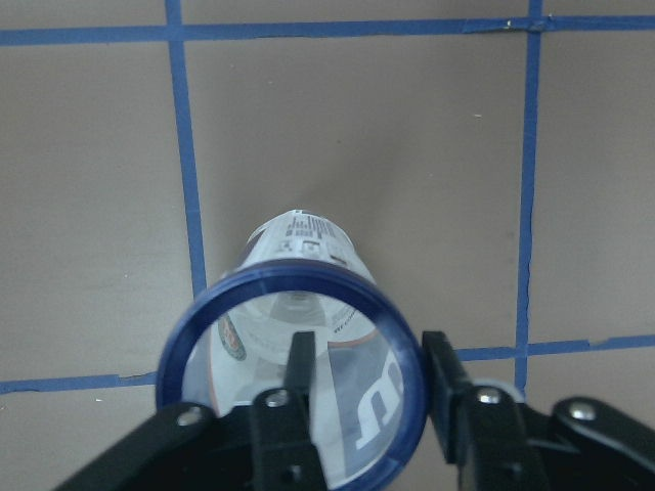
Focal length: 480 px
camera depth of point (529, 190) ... 13.8 inches.
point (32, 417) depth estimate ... 13.8 inches.
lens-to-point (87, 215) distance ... 12.9 inches.
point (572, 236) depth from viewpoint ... 14.1 inches.
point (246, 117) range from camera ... 12.8 inches.
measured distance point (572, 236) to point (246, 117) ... 10.0 inches.
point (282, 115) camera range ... 12.9 inches.
